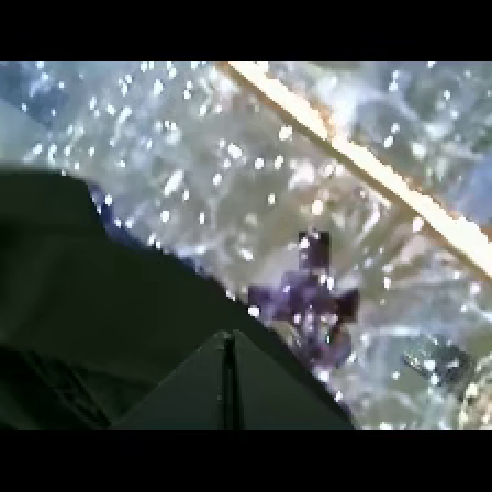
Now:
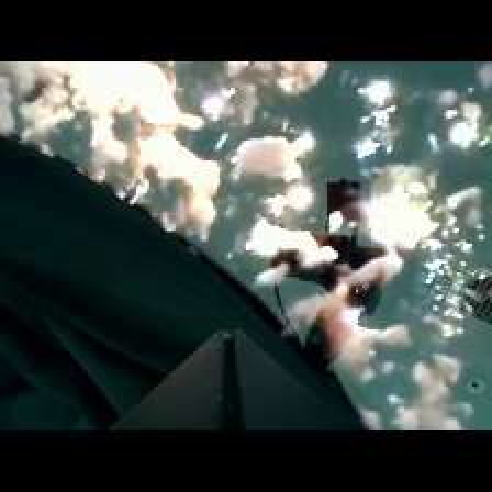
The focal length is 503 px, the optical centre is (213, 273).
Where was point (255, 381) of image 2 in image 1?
on the gripper
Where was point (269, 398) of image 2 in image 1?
on the gripper
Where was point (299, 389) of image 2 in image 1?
on the gripper
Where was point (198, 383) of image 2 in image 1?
on the gripper
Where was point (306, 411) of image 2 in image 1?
on the gripper
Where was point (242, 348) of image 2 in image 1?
on the gripper
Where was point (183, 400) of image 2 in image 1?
on the gripper
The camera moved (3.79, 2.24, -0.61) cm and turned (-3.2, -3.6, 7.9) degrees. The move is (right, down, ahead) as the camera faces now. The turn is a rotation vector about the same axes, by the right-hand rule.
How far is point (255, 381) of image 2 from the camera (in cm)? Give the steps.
Same point in image 1: it moves with the camera, so can't triangulate
Depth: about 12.6 cm
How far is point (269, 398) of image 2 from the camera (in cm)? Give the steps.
Same point in image 1: it moves with the camera, so can't triangulate
Depth: about 11.5 cm
